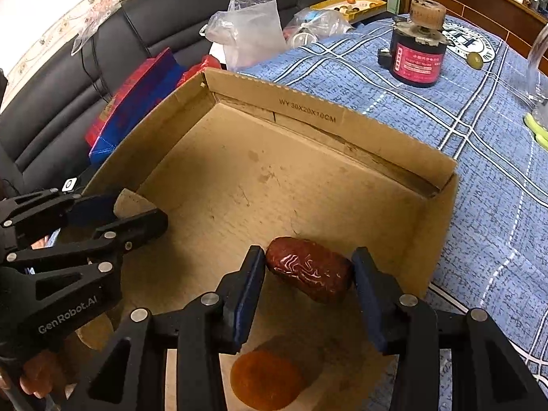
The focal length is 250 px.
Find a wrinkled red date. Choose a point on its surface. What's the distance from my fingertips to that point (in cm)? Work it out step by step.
Where the fingertips would meet: pixel (309, 256), depth ~ 12.9 cm
Wrinkled red date: pixel (308, 269), depth ~ 10.3 cm
Ahead = object depth - fingertip depth = 10.3 - 12.9 = -2.6 cm
Right of the fingertips ~ 0.0 cm
Down from the fingertips ~ -0.1 cm
Straight-line distance = sqrt(ahead**2 + right**2 + down**2) = sqrt((-2.6)**2 + 0.0**2 + (-0.1)**2) = 2.6 cm
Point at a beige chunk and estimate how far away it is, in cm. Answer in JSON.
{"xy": [129, 203], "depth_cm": 12.6}
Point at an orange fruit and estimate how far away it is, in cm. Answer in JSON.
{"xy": [267, 378], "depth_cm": 8.1}
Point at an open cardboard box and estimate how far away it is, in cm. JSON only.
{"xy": [310, 113], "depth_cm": 15.1}
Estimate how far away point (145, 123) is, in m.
0.153
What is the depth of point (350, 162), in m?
0.160
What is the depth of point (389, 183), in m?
0.151
